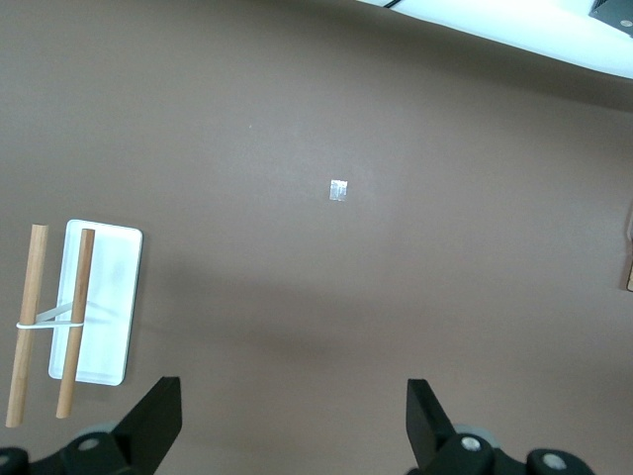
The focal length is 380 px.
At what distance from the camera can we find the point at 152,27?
21.82 inches

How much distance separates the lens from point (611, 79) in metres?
0.611

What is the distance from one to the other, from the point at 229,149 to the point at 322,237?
193 millimetres

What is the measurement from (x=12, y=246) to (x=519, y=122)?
798mm

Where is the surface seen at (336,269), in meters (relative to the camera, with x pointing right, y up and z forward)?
(0.027, -0.044, 0.600)

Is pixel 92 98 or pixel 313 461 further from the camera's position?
pixel 313 461

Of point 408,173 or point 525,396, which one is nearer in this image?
point 408,173

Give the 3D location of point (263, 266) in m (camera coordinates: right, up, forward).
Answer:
(-0.086, -0.038, 0.591)

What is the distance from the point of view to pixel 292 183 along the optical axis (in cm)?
58.5

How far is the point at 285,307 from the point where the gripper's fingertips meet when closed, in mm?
438

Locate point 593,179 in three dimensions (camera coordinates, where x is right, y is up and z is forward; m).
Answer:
(0.449, 0.101, 0.621)

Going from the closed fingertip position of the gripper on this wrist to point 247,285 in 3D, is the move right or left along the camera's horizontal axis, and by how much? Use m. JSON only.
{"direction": "left", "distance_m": 0.100}

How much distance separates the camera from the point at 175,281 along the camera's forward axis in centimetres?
58.3

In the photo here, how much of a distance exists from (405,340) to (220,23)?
0.562 meters

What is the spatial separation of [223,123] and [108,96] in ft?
0.557

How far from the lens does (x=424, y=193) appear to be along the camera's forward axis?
1.975 ft

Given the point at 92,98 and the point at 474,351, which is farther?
the point at 474,351

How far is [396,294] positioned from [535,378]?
28.3 centimetres

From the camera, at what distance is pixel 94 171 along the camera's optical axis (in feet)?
1.846

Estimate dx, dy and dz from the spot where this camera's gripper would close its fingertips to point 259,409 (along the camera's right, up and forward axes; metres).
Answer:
(-0.085, -0.204, 0.443)

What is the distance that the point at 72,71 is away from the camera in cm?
55.1

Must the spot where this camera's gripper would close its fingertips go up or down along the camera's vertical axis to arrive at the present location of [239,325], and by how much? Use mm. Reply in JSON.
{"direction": "down", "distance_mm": 67}

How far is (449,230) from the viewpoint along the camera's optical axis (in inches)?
23.98

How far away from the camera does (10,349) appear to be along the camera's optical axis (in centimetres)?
57.1

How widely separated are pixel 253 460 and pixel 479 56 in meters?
0.732
